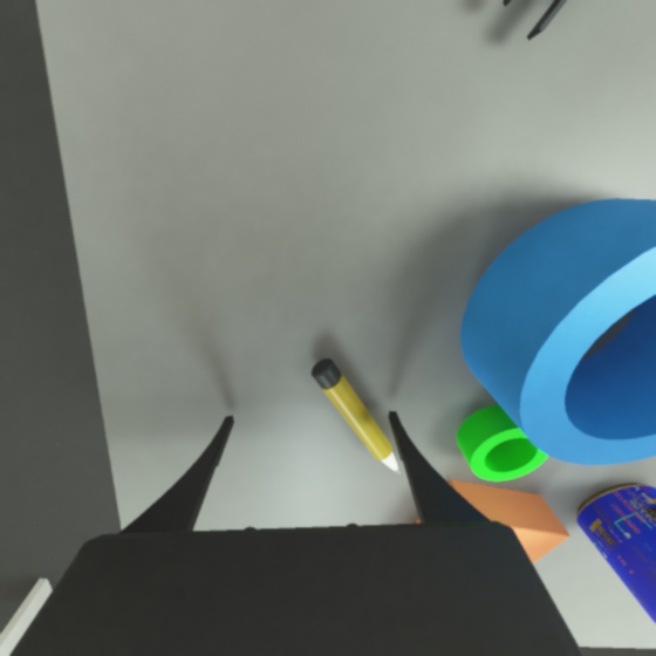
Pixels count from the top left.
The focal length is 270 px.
* **Euclidean distance the marker @ (353, 410) to point (5, 40):** 93 centimetres
* **range point (355, 383) to point (578, 581):** 39 centimetres
* **point (494, 14) depth (from camera):** 9 centimetres
* **point (494, 14) ↔ point (423, 109) distance:** 3 centimetres
